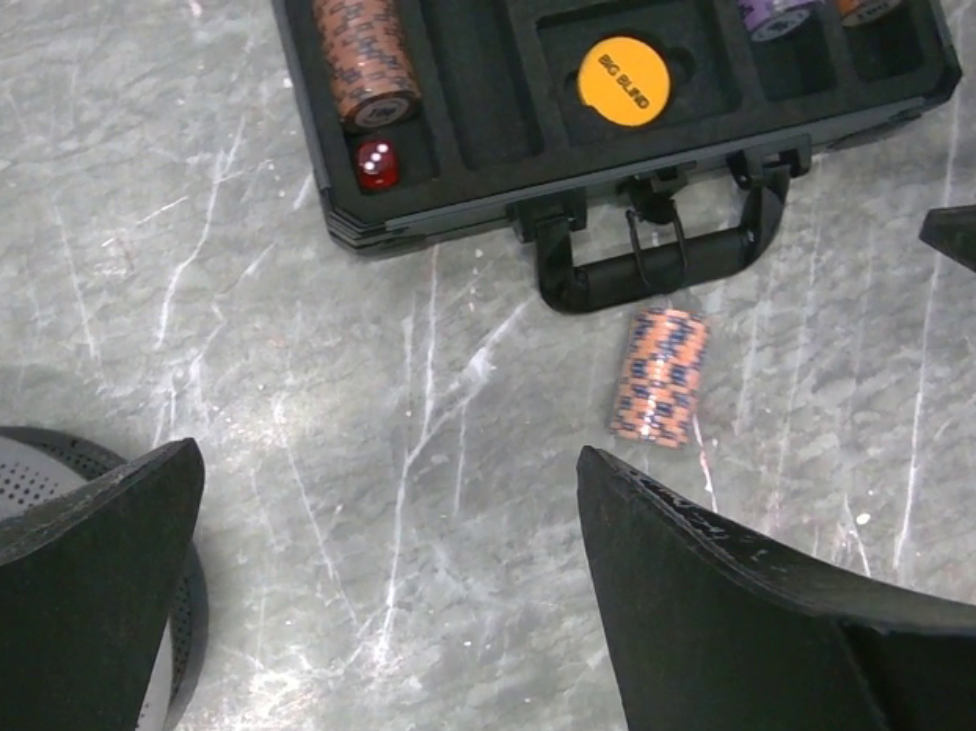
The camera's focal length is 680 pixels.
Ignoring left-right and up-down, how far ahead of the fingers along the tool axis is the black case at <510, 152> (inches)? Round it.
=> 9 inches
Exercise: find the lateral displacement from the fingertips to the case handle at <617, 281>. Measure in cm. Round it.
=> right by 11 centimetres
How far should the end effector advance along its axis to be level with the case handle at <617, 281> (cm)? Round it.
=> 18 centimetres
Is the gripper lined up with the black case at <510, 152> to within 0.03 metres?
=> nope
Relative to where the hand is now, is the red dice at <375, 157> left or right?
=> left
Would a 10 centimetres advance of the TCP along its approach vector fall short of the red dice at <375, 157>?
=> yep
